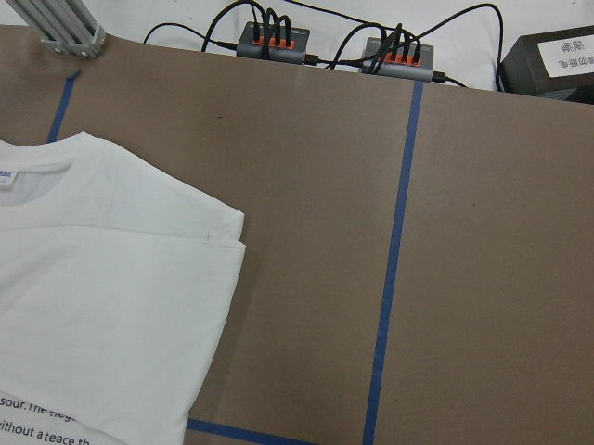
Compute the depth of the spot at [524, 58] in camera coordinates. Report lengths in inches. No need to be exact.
21 in.
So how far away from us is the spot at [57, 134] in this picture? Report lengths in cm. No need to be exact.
49 cm, roughly.
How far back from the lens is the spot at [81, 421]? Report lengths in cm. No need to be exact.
Around 41 cm.
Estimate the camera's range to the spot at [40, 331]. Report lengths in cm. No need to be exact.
Somewhere near 44 cm.
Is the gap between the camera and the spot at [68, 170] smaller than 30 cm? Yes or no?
No
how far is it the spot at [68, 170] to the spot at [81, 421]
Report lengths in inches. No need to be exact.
I get 10 in.
